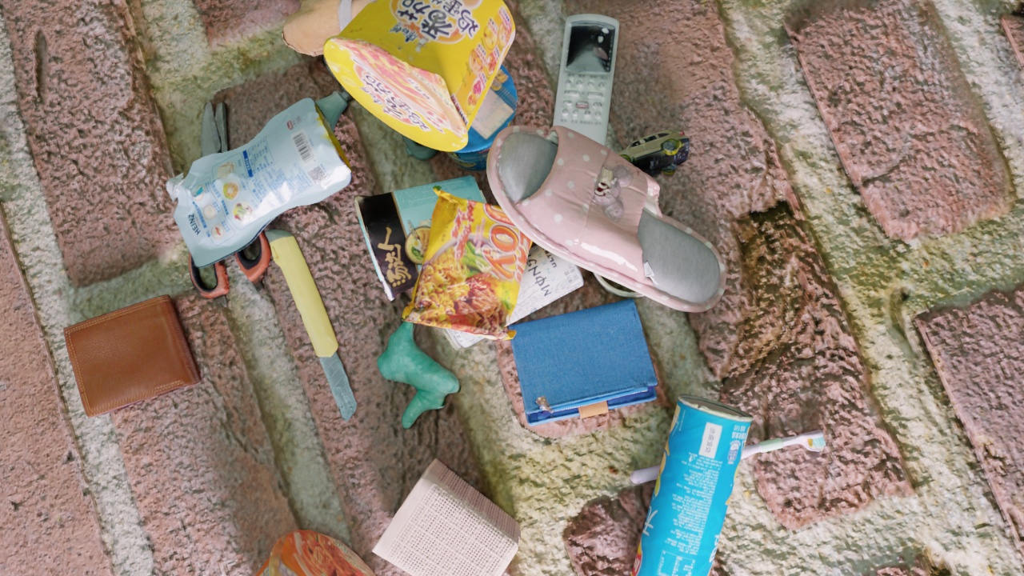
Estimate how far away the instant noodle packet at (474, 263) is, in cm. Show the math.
Opposite edges: (486, 203), (455, 330)
Actual size ≈ 12.0 cm
Size in pixels = √((486 - 455)² + (330 - 203)²) = 131 px
Focal length ≈ 730 px
Depth = focal length · actual size / size in pixels = 730 · 12.0 / 131 = 66.9 cm
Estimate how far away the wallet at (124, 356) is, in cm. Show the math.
Opposite edges: (74, 375), (186, 337)
Actual size ≈ 12.5 cm
Size in pixels = √((186 - 74)² + (375 - 337)²) = 118 px
Depth = focal length · actual size / size in pixels = 730 · 12.5 / 118 = 77.3 cm
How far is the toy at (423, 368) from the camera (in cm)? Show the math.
Opposite edges: (388, 339), (443, 406)
Actual size ≈ 8.7 cm
Size in pixels = √((443 - 388)² + (406 - 339)²) = 87 px
Depth = focal length · actual size / size in pixels = 730 · 8.7 / 87 = 73.0 cm
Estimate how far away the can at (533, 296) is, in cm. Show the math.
Opposite edges: (442, 332), (570, 262)
Actual size ≈ 14.5 cm
Size in pixels = √((570 - 442)² + (332 - 262)²) = 146 px
Depth = focal length · actual size / size in pixels = 730 · 14.5 / 146 = 72.5 cm
